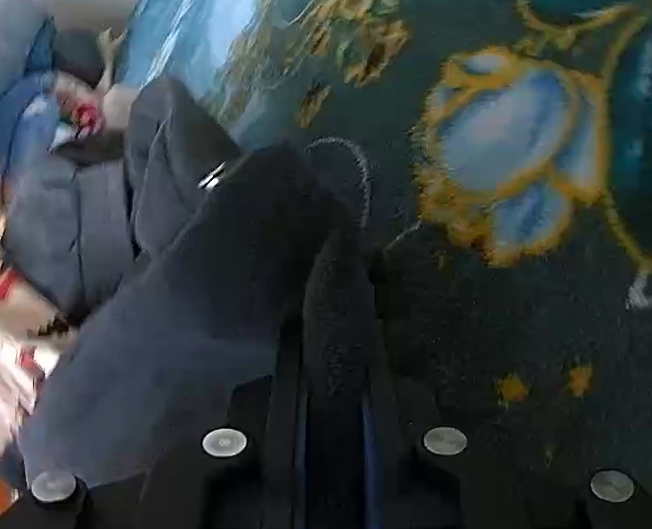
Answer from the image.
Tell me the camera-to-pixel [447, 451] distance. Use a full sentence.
In this image, the depth of pixel [447, 451] is roughly 7.7 centimeters.
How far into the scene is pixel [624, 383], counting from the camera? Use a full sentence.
From where the picture was taken, pixel [624, 383] is about 10.3 centimeters away.
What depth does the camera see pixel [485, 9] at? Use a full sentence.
Pixel [485, 9] appears at a camera distance of 17.1 centimeters.
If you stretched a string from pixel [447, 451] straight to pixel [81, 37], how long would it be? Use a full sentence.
The Euclidean distance from pixel [447, 451] to pixel [81, 37] measures 141.4 centimeters.
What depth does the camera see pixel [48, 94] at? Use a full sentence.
Pixel [48, 94] has a depth from the camera of 106.9 centimeters.
